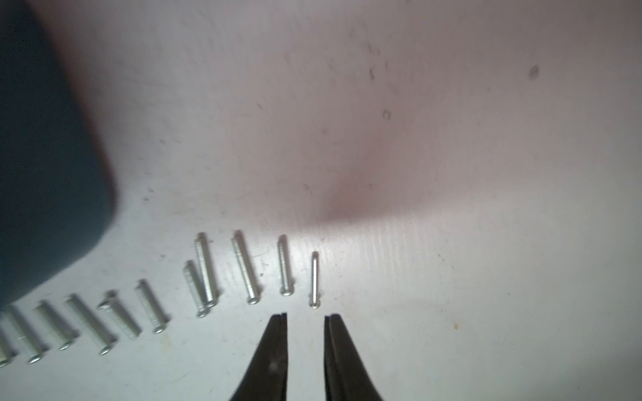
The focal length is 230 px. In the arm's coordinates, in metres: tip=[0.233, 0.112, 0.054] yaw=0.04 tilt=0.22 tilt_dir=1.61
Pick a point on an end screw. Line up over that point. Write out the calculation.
End screw: at (314, 277)
Going straight down, the gripper lands at: (314, 260)
Error right in the image ≈ 0.001 m
Error up in the image ≈ -0.012 m
Image right, in the arm's axes = (cos(yaw), sin(yaw)) = (cos(0.04), sin(0.04)) = (0.999, 0.040)
Image up, in the arm's axes = (-sin(yaw), cos(yaw)) = (-0.040, 0.999)
Move = error right · image right + error up · image up = 0.001 · (0.999, 0.040) + (-0.012) · (-0.040, 0.999) = (0.001, -0.012) m
New position = tip + move = (0.233, 0.112) + (0.001, -0.012) = (0.234, 0.100) m
Distance to move = √(0.001² + (-0.012)²) = 0.012 m
Lined up before moving (within 0.02 m)? 0.012 < 0.02, so yes
